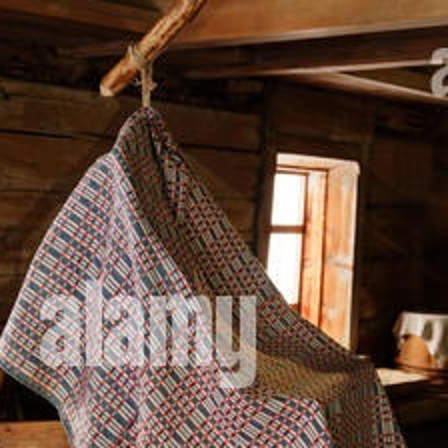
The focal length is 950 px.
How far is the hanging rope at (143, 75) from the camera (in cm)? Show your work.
Endpoints: (133, 44), (150, 106)
Real size ≈ 15.5 cm
Size in pixels = √((150 - 133)² + (106 - 44)²) = 64 px
Distance = focal length · real size / size in pixels = 950 · 15.5 / 64 = 230.1 cm
